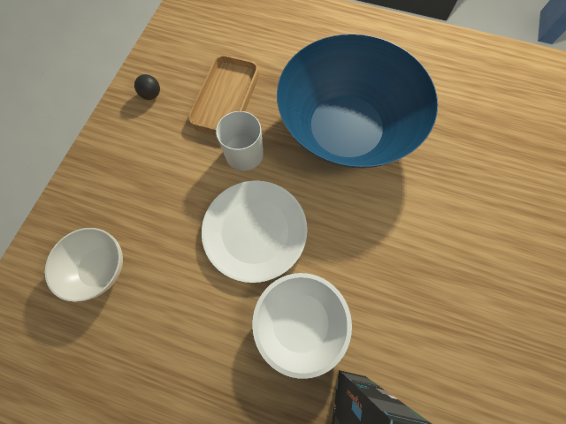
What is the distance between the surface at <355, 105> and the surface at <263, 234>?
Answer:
23.1 centimeters
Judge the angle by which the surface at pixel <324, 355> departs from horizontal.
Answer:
59°
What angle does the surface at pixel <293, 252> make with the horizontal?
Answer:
23°
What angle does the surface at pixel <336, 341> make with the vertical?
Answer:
28°
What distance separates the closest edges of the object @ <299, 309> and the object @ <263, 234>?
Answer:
1.3 centimeters
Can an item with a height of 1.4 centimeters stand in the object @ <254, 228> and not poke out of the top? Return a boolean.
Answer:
false
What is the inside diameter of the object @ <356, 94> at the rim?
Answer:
19.3 centimeters
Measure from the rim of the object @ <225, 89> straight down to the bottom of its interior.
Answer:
1.2 centimeters
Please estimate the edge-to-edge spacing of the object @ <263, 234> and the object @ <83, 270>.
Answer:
9.1 centimeters
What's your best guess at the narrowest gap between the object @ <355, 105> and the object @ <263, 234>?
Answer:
5.7 centimeters
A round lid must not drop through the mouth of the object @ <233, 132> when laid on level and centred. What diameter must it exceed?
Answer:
5.2 centimeters
